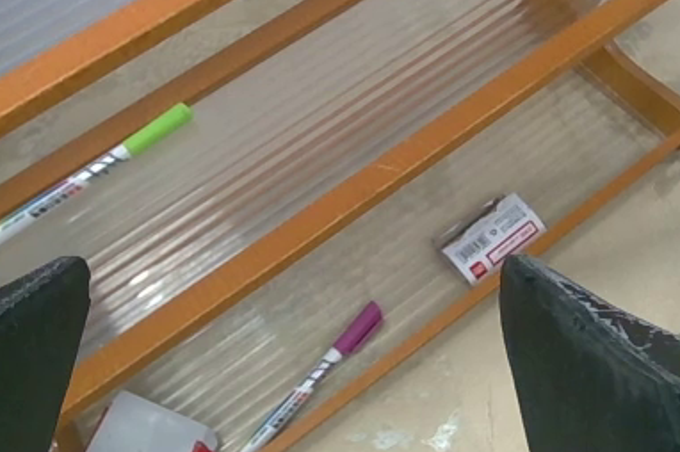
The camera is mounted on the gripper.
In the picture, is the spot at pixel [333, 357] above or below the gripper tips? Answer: Below.
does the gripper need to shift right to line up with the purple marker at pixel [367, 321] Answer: Yes.
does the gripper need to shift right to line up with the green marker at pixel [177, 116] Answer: No.
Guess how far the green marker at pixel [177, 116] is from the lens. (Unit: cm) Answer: 40.0cm.
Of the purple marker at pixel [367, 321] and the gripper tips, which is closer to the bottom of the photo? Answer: The purple marker at pixel [367, 321].
